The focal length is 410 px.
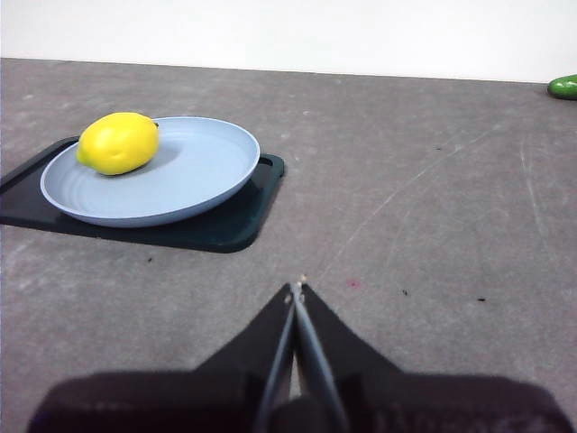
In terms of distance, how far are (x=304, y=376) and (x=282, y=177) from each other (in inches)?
13.16

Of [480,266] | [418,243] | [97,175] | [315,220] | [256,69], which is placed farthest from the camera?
[256,69]

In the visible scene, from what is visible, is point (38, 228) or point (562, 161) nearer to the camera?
point (38, 228)

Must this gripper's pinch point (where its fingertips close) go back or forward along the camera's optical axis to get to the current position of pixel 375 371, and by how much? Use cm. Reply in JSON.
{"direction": "back", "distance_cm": 5.5}

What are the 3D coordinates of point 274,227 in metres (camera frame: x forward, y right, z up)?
(0.359, -0.019, -0.011)

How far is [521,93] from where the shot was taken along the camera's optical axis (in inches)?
25.53

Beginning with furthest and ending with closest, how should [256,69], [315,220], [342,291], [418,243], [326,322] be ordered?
[256,69] > [315,220] > [418,243] > [342,291] > [326,322]

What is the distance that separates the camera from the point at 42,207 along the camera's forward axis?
0.37 m

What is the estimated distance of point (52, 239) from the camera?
344 millimetres

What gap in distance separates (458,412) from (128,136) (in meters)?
0.39

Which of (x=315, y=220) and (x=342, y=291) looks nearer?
(x=342, y=291)

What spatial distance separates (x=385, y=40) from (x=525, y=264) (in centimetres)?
50.3

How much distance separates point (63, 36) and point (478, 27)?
2.417 feet

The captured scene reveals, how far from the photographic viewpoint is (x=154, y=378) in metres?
0.06

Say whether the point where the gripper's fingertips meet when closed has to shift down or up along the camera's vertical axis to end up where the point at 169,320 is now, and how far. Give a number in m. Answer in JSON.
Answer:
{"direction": "down", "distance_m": 0.045}

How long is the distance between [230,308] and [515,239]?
0.24 meters

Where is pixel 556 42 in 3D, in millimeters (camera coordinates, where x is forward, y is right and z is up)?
(657, 422, 279)

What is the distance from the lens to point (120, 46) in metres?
0.76

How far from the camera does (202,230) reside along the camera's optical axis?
34.5cm

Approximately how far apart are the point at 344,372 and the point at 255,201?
309mm

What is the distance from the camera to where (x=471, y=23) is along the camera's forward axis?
66.1 centimetres

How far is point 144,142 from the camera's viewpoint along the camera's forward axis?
39.6 centimetres

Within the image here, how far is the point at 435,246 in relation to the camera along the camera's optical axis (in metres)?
0.34

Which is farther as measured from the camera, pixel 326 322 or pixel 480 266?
pixel 480 266

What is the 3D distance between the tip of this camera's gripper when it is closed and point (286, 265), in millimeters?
185

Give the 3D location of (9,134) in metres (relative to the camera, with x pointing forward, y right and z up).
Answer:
(0.509, -0.358, 0.101)

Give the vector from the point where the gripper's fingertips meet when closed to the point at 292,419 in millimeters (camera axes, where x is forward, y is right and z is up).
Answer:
(-53, -1, -14)
